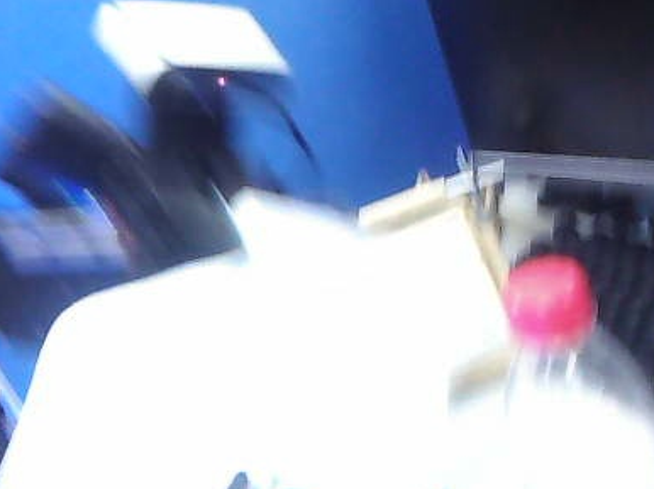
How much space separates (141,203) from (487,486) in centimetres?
31.7

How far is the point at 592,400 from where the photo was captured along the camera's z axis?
0.30m

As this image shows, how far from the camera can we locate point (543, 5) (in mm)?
484

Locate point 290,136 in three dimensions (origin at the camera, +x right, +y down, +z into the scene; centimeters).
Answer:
(-3.8, -11.2, 78.9)

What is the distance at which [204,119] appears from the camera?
1.145 ft

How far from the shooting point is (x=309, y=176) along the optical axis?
0.81 m

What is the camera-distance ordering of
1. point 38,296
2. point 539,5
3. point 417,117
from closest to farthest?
point 38,296 → point 539,5 → point 417,117

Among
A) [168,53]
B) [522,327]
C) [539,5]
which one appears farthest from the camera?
[539,5]

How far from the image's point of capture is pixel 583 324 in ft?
0.94

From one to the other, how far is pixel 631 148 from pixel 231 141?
0.925 ft

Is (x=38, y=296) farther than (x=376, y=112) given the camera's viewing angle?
No

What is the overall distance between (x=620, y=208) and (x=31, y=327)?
0.48 metres

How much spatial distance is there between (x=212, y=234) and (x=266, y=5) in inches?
19.20

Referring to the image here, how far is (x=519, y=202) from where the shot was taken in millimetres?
770

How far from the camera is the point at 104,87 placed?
69.2cm

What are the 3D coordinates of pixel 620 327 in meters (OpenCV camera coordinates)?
(0.206, 0.058, 0.548)

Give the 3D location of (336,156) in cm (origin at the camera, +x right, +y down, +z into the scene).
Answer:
(1.0, -9.5, 82.3)

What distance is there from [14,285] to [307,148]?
1.400 feet

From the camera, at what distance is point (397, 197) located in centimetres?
87.5

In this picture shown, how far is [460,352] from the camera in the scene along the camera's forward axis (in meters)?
0.59

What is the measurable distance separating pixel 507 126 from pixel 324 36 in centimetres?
27.9

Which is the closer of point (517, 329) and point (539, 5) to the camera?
point (517, 329)

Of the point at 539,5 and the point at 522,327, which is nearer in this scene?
the point at 522,327
